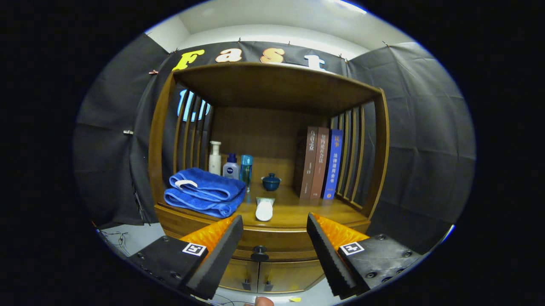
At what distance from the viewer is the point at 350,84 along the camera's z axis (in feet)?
0.808

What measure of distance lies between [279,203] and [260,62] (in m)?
0.409

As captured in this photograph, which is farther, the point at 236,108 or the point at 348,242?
the point at 236,108

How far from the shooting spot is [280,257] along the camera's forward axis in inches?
9.15

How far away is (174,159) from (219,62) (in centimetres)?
105.9

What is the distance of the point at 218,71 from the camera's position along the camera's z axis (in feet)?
0.782

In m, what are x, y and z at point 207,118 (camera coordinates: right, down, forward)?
(-0.292, -0.195, 0.520)

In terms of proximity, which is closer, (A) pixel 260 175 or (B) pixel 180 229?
(B) pixel 180 229

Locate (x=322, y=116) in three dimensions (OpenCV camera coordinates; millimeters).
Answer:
(214, -218, 584)

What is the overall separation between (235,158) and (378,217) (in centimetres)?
90.2

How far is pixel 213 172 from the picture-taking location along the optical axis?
0.440 metres

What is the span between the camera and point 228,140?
564mm

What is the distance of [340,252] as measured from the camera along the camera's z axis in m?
0.060

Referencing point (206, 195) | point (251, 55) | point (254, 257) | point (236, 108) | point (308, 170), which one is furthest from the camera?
point (251, 55)

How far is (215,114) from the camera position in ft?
1.784

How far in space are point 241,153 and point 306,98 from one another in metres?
0.353

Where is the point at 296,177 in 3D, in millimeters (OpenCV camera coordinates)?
(79, 82, 537)

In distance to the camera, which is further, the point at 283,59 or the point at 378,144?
the point at 283,59

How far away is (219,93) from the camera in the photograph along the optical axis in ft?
1.263

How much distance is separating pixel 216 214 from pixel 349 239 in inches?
10.18

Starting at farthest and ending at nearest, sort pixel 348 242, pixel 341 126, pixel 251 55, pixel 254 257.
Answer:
pixel 251 55 → pixel 341 126 → pixel 254 257 → pixel 348 242

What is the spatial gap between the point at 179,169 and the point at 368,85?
0.578 metres

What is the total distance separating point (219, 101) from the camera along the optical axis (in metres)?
0.468
